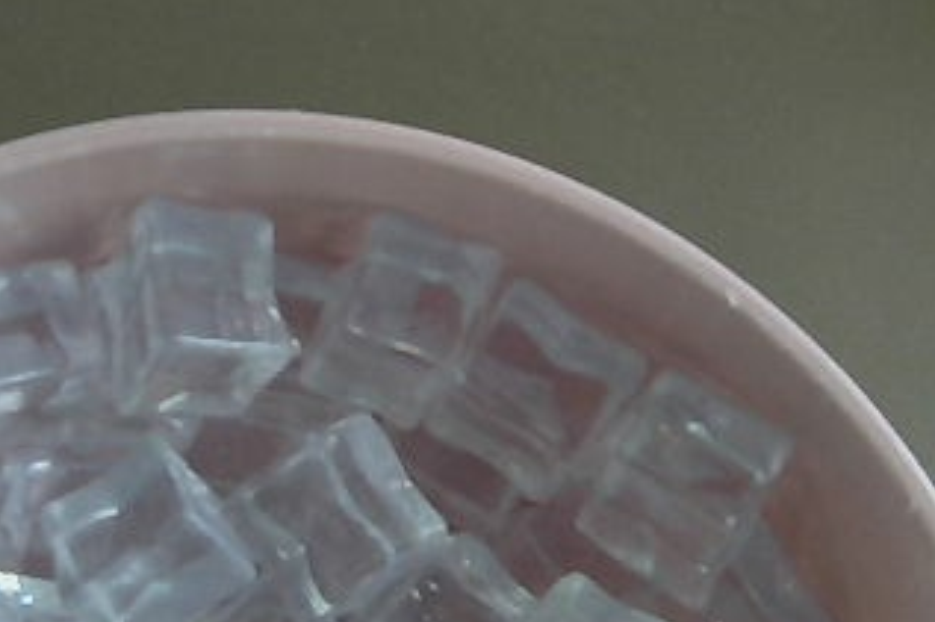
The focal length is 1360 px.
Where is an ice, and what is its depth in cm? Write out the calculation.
Position in the image: (541, 384)
Edge pixels: (487, 462), (580, 322)
Size in pixels = sqrt((580 - 487)**2 + (462 - 322)**2) = 168 px
Physical size ~ 2.6 cm
Depth = focal length * physical size / size in pixels = 1360 * 2.6 / 168 = 21.0 cm
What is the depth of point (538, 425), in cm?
20.9
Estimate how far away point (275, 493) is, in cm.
21.1
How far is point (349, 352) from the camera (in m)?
0.195
